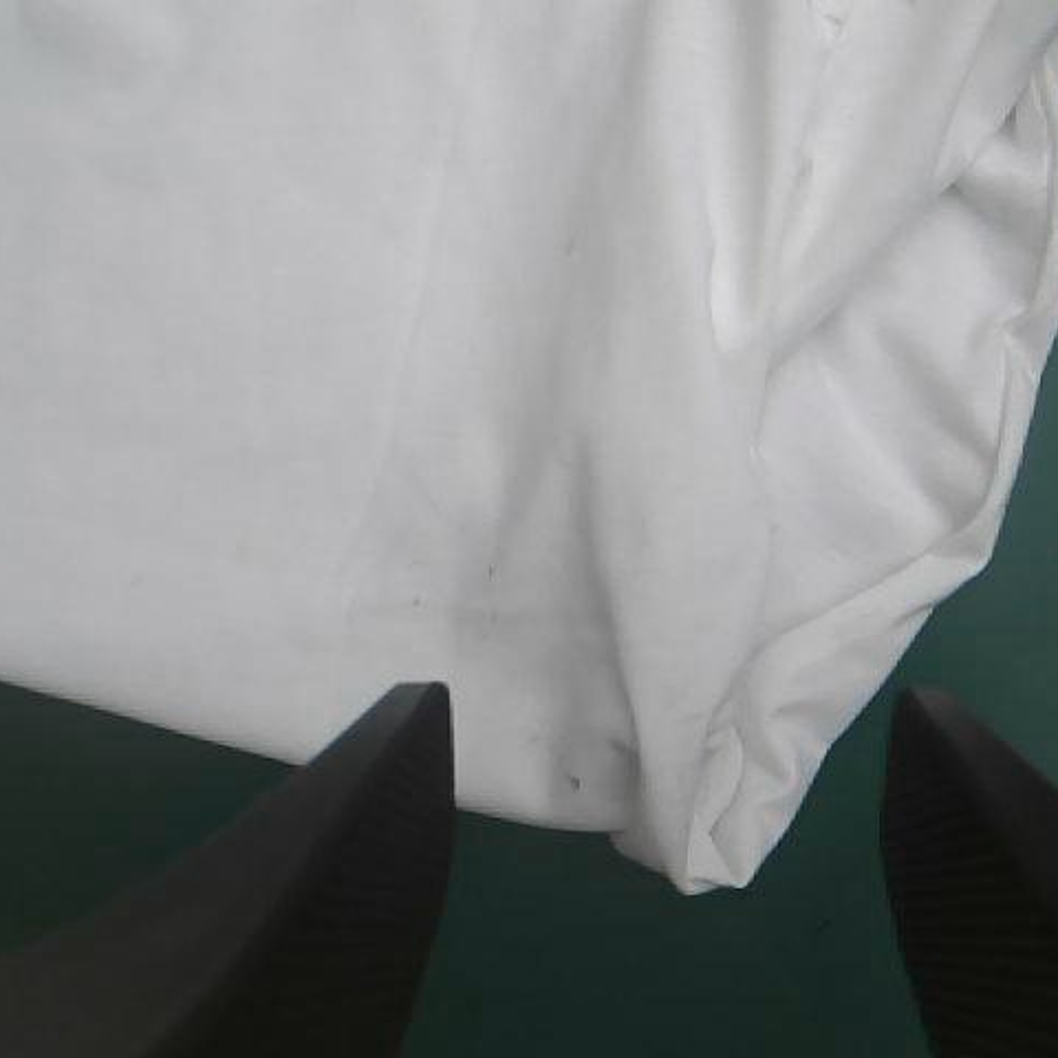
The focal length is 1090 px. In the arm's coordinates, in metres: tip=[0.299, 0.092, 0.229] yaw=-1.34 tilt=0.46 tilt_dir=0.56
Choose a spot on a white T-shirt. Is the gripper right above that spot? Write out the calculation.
White T-shirt: at (563, 362)
Where the gripper would land: (741, 667)
Offset right in the image ≈ -0.046 m
Offset up in the image ≈ 0.070 m
Image right, in the arm's axes = (cos(yaw), sin(yaw)) = (cos(-1.34), sin(-1.34)) = (0.229, -0.973)
Image up, in the arm's axes = (-sin(yaw), cos(yaw)) = (0.973, 0.229)
Move = offset right * image right + offset up * image up = -0.046 * (0.229, -0.973) + 0.070 * (0.973, 0.229) = (0.058, 0.061) m
Target = tip + move = (0.299, 0.092) + (0.058, 0.061) = (0.357, 0.153) m
Distance to move = sqrt(0.058^2 + 0.061^2) = 0.084 m
Lined up (within 0.02 m)? 0.084 >= 0.02, so no
